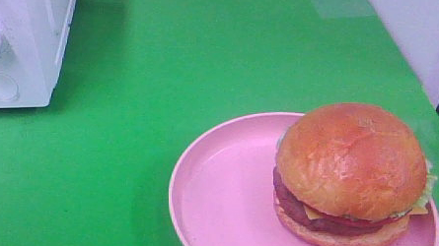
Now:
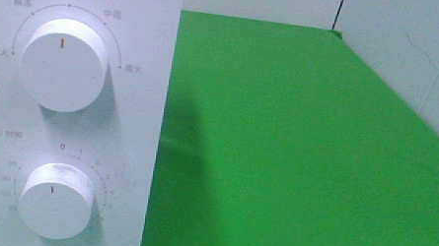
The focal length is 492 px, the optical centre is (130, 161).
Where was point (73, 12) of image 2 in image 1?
out of view
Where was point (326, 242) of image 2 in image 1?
[200, 48]
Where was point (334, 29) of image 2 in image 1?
out of view
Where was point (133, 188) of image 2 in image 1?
[21, 24]
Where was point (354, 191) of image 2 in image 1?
[239, 9]
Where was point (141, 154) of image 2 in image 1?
[17, 4]
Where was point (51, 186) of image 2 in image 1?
out of view
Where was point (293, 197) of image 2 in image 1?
[188, 21]
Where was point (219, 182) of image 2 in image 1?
[135, 19]
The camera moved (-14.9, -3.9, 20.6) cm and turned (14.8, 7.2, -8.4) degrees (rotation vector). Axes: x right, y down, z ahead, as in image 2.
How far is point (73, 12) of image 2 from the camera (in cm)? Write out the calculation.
Match in image 1: out of view, so can't triangulate
Depth ≈ 21.0 cm
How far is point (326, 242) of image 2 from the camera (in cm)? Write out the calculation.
Match in image 1: (200, 48)
Lens distortion: small
Without the rotation = (200, 48) rotated by (-14.8, -7.2, 8.4) degrees = (143, 184)
Shift in x = 143 - 326 = -183 px
Pixels from centre = 143 - 130 = 13 px
Depth = (focal length · move right - pixels from centre · move ahead) / shift = (492 · (-14.9) - 13 · 20.6) / (-183) = (-7330.8 - 267.8) / (-183) = -7598.6 / (-183) = 41.5 cm
